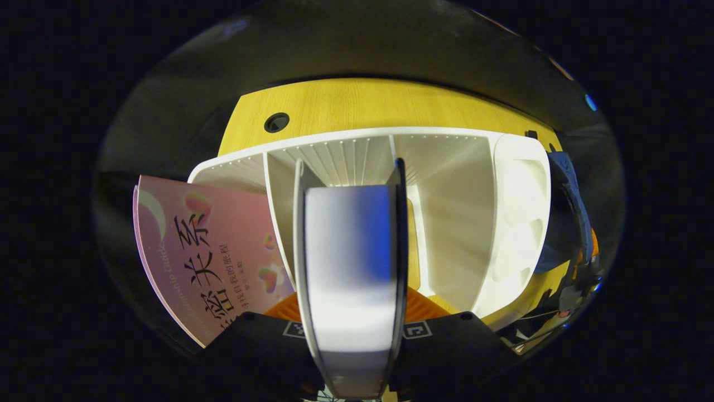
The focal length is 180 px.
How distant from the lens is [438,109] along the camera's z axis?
0.28m

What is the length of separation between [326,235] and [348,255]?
0.01 metres

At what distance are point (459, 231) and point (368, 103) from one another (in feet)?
0.93

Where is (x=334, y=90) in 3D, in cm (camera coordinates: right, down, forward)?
(-4.5, -25.2, 27.9)

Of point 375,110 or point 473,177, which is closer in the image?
point 473,177

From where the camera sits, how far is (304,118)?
27.5cm

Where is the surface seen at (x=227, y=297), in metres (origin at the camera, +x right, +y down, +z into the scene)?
(-0.091, 0.074, 0.083)

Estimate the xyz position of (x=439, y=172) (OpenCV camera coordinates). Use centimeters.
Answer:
(10.5, -4.6, 20.9)

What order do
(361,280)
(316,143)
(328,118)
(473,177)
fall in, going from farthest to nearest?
1. (328,118)
2. (473,177)
3. (316,143)
4. (361,280)

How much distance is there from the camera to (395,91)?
282 millimetres

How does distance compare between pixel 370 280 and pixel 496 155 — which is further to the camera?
pixel 496 155

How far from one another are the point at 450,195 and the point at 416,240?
0.12 meters

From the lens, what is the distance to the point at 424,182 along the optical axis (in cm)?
26.0

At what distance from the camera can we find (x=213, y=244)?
0.09 meters

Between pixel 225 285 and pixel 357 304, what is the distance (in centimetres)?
9.7

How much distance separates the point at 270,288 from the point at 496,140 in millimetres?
255

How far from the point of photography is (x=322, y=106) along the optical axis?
0.911 ft

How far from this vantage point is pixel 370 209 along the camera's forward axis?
69 mm

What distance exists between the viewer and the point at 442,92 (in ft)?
0.94

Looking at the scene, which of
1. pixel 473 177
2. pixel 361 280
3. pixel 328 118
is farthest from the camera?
pixel 328 118

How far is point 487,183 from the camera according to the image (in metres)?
0.12

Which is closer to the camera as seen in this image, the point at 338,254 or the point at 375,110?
the point at 338,254

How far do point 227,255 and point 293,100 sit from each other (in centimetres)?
32.8
